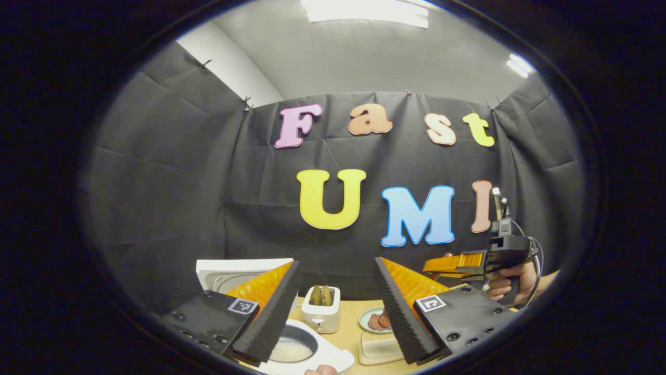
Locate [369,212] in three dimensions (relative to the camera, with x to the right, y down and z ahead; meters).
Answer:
(0.165, 0.118, 0.748)

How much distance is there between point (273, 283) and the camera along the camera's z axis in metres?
0.11

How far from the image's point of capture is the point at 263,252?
2.583 feet

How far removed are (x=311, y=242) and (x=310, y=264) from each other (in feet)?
0.44

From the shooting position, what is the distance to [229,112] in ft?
3.03

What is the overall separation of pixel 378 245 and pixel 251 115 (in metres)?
1.32

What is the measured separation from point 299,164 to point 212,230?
69.0 cm

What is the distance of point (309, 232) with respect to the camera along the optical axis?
772mm

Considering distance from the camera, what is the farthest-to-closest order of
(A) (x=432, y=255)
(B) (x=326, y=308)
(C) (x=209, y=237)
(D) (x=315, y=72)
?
(D) (x=315, y=72) → (C) (x=209, y=237) → (A) (x=432, y=255) → (B) (x=326, y=308)

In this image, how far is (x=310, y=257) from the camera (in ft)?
2.47

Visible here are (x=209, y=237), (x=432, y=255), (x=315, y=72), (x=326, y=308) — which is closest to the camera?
(x=326, y=308)

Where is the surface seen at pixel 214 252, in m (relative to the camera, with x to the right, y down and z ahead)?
(-0.709, 0.425, 0.734)

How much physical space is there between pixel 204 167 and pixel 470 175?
1.44 metres

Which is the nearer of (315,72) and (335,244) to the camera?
(335,244)

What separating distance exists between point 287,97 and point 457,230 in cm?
345.9

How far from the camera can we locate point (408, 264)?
0.66m

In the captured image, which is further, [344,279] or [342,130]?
[342,130]

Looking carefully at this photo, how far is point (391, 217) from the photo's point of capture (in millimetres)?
711

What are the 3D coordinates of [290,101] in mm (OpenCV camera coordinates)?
(-321, -738, 1042)

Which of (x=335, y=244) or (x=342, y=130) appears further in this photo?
(x=342, y=130)

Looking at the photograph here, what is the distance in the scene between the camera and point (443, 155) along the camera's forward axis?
687 mm

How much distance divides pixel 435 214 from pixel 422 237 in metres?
0.13

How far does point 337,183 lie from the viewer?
2.680ft
